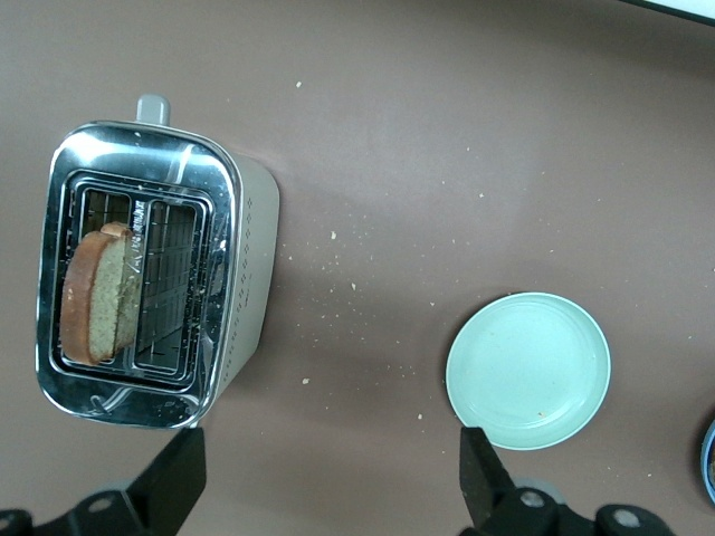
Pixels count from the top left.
<question>Does the slice at x=101, y=290 have a width larger than 4 inches? True or false?</question>
<answer>false</answer>
<question>I want to know how far the slice at x=101, y=290 is from the camera. Use a full sentence.</question>
<answer>The photo places the slice at x=101, y=290 at a depth of 12 inches.</answer>
<question>Need the farther of the plate at x=530, y=360 and the toaster at x=197, y=203 from the camera. Use a full sentence.</question>
<answer>Between the plate at x=530, y=360 and the toaster at x=197, y=203, the one lying at greater depth is the plate.</answer>
<question>Guess the length of the slice at x=101, y=290. Use a full sentence.</question>
<answer>The length of the slice at x=101, y=290 is about 4 inches.</answer>
